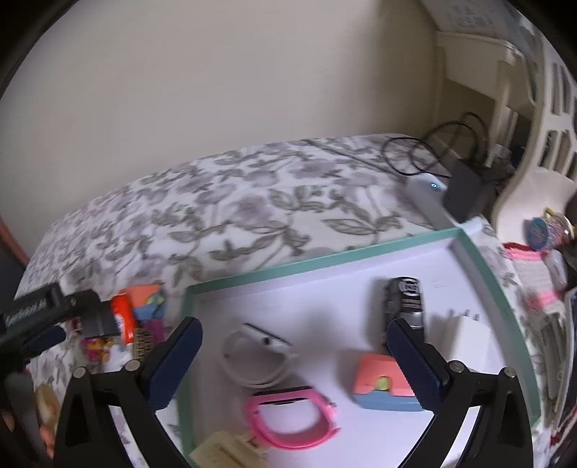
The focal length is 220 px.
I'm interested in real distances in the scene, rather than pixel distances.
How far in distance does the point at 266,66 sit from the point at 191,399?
51.1cm

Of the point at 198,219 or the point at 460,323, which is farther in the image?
the point at 198,219

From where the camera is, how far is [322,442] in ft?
0.357

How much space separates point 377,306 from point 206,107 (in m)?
0.461

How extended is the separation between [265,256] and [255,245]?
0.021 meters

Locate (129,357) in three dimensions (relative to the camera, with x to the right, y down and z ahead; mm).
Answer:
(-175, 112, 172)

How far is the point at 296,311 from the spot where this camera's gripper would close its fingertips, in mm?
61

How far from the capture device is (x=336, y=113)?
1.266ft

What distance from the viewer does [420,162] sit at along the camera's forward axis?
0.323 metres

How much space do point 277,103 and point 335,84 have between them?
0.126 meters

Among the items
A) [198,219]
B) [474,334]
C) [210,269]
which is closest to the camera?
[474,334]

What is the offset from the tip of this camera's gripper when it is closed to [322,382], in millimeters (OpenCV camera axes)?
(22, 61, 19)

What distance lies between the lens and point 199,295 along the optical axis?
191 millimetres

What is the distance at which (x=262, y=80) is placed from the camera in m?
0.330

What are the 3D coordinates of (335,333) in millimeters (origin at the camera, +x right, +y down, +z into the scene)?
(35, 65, 172)

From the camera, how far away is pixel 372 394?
0.121 metres

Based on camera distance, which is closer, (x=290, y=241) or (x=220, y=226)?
(x=290, y=241)

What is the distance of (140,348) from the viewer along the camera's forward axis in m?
0.152

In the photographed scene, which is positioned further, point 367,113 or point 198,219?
point 367,113

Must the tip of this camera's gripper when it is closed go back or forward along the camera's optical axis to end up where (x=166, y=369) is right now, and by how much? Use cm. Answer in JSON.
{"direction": "back", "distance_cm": 6.3}

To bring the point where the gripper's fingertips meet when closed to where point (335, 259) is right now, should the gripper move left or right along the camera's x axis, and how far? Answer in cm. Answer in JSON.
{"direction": "right", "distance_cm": 3.6}

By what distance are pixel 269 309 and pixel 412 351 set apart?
0.137 metres

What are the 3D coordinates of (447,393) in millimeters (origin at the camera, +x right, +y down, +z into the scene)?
(52, 47, 49)

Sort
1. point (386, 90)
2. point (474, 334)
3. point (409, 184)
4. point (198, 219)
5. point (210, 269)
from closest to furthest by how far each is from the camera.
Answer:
point (474, 334) → point (210, 269) → point (409, 184) → point (198, 219) → point (386, 90)

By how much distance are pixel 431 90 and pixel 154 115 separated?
62.3cm

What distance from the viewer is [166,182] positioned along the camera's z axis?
38.2cm

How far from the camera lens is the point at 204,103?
13.77 inches
